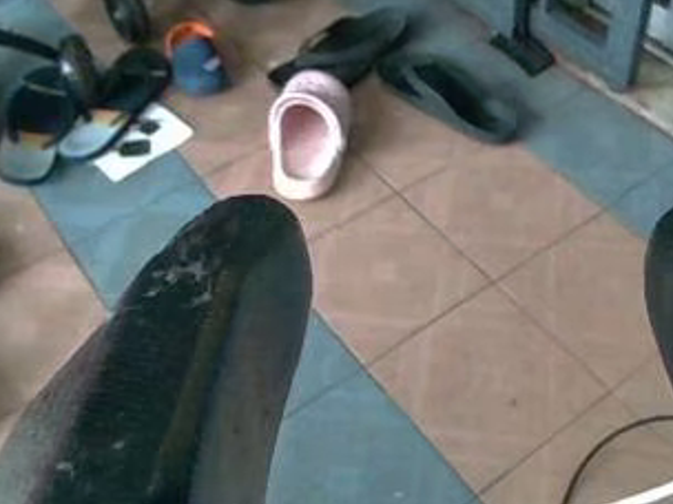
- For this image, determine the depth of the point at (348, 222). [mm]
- 1122 millimeters
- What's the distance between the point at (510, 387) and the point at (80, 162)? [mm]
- 650 millimeters
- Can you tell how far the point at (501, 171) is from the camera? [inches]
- 45.3 inches
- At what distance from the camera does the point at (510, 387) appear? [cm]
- 96.3 centimeters
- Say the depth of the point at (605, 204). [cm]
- 109.9 centimeters
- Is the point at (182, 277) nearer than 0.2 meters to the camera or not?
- yes
